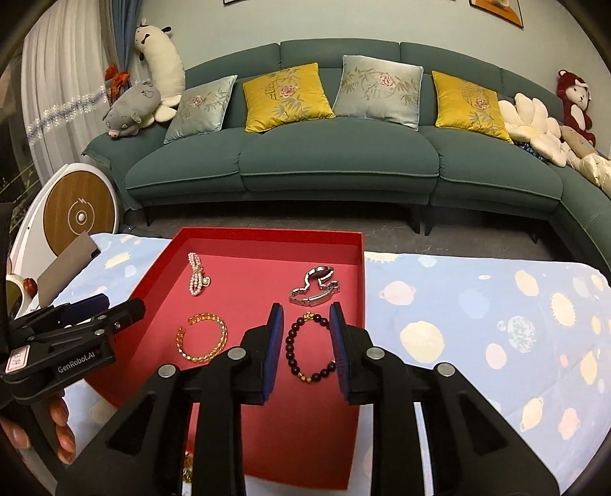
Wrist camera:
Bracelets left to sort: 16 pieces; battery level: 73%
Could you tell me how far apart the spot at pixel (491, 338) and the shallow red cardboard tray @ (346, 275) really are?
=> approximately 188 millimeters
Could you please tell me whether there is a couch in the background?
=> Yes, there is.
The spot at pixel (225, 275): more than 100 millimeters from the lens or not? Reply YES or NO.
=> YES
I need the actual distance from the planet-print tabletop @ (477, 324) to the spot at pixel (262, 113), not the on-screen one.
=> approximately 1121 millimeters
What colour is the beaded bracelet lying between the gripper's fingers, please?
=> The beaded bracelet is mostly black.
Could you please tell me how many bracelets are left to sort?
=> 16 pieces
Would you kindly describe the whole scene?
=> A black gripper reaches over a table with a patterned cloth, where a shallow tray holds several pieces of jewellery. Behind the table, a long curved sofa with cushions and plush toys stands against a plain wall. Part of another gripper and a person's fingers can be seen at the left.
